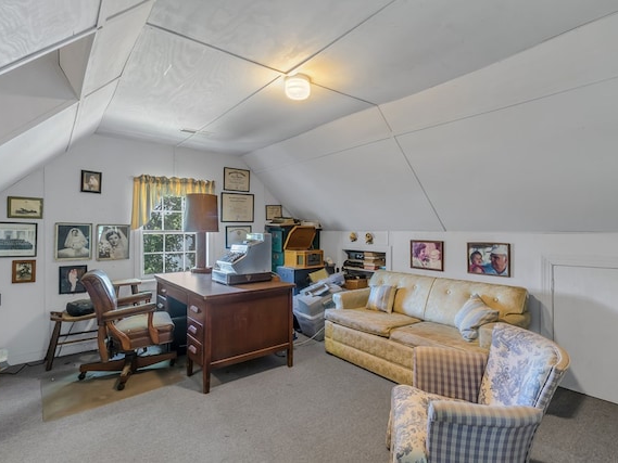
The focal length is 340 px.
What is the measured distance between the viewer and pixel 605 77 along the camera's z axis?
1.84m

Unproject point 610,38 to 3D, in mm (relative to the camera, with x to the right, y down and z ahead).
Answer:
(1520, -973, 1665)

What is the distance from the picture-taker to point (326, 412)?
2.51 m

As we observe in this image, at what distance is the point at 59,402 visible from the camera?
2690mm

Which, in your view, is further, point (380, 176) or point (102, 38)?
point (380, 176)

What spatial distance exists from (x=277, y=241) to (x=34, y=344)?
9.97 ft

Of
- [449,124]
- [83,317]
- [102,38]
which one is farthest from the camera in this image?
[83,317]

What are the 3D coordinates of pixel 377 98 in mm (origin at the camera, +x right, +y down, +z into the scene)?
(551, -1070, 2692)

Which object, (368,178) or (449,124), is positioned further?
(368,178)

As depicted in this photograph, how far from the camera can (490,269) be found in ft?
11.0

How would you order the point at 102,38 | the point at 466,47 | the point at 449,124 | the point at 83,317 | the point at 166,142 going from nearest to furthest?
the point at 102,38, the point at 466,47, the point at 449,124, the point at 83,317, the point at 166,142

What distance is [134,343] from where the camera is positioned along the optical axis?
2936 mm

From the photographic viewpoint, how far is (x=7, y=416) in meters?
2.50

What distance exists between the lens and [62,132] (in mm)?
2467

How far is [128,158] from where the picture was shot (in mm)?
4127

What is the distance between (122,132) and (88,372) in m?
2.50

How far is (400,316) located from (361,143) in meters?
1.85

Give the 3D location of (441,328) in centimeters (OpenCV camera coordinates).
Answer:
(127, 92, 320)

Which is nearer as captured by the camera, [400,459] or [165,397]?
[400,459]

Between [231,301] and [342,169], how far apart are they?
6.41 feet

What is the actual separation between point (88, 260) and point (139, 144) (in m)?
1.49

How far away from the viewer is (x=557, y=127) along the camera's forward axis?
221 cm

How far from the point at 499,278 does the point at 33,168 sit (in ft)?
15.2
